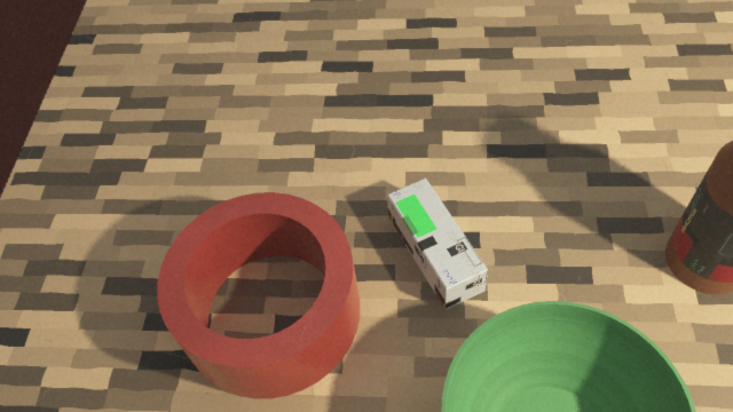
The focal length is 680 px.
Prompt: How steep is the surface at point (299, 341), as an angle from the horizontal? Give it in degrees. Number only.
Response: 0

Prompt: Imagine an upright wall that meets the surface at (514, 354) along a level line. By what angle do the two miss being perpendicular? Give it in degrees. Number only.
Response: 55

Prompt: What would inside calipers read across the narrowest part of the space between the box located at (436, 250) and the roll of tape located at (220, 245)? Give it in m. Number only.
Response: 0.038

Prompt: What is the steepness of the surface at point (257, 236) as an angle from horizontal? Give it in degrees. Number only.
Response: 90

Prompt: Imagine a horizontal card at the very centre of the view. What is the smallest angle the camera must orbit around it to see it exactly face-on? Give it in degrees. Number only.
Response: 35

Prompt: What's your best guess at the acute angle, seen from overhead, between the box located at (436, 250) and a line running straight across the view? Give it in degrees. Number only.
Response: 64

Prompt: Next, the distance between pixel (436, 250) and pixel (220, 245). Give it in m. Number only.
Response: 0.125

